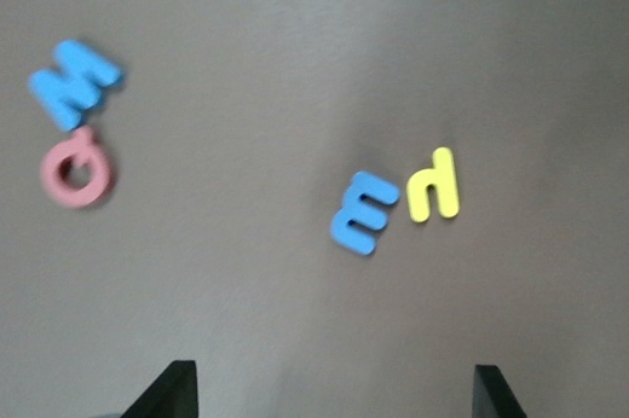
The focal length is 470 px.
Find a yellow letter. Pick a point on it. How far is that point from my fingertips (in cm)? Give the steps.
Where the fingertips would meet: pixel (336, 387), depth: about 16.4 cm
Yellow letter: pixel (440, 178), depth: about 22.4 cm
Ahead = object depth - fingertip depth = 22.4 - 16.4 = 6.0 cm
Right of the fingertips: about 4.6 cm
Down from the fingertips: about -7.8 cm
Total distance = sqrt(ahead^2 + right^2 + down^2) = sqrt(6.0^2 + 4.6^2 + (-7.8)^2) = 10.9 cm
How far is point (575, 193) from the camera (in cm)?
23.0
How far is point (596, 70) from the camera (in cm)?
22.4
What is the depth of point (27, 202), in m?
0.24
